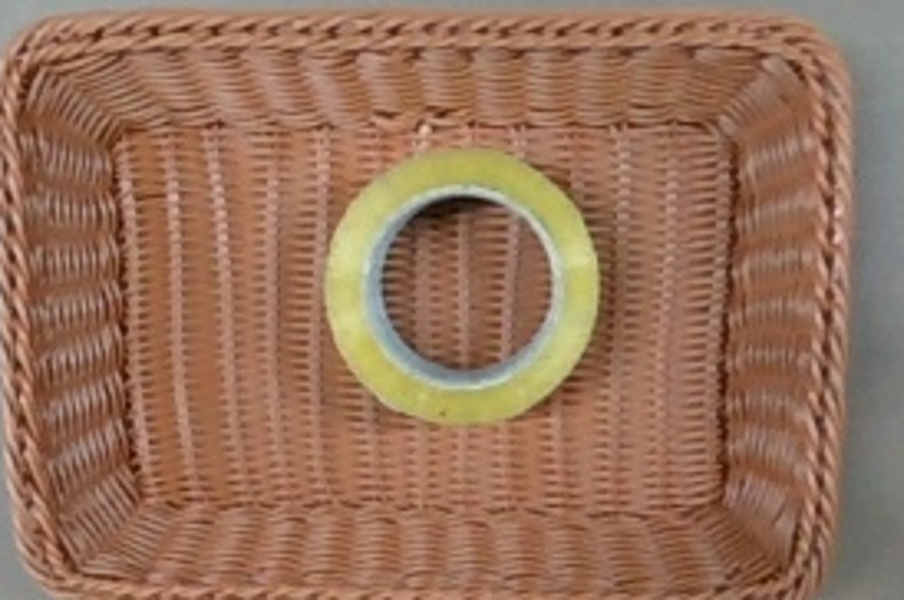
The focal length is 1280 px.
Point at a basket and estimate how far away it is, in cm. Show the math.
Location: (77, 301)
Edges: (3, 312), (847, 319)
Size in the image = sqrt((847 - 3)^2 + (319 - 312)^2) = 844 px
Real size: about 33.8 cm
Distance from the camera = focal length * real size / size in the image = 1280 * 33.8 / 844 = 51.3 cm
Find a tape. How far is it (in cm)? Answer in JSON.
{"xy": [463, 288], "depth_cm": 56.3}
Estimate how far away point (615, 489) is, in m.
0.573
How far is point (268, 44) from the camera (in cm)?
49.9
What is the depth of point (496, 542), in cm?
56.1
